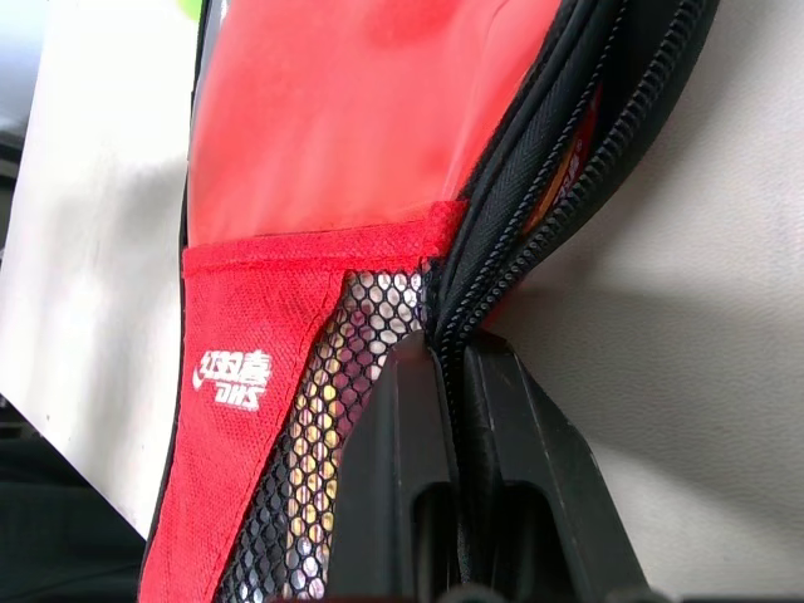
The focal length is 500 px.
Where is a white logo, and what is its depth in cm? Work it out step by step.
Pixel: (241, 376)
Edges: (223, 402), (237, 352)
Apparent span = sqrt((237 - 223)^2 + (402 - 352)^2) = 52 px
Physical span ≈ 1.4 cm
Distance = focal length * physical span / apparent span = 500 * 1.4 / 52 = 13.5 cm
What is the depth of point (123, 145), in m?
0.320
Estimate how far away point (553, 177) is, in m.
0.077
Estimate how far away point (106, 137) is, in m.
0.347
